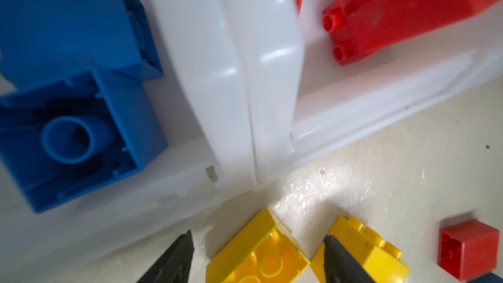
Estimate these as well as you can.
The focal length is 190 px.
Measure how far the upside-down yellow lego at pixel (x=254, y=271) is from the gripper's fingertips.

Approx. 2.0 centimetres

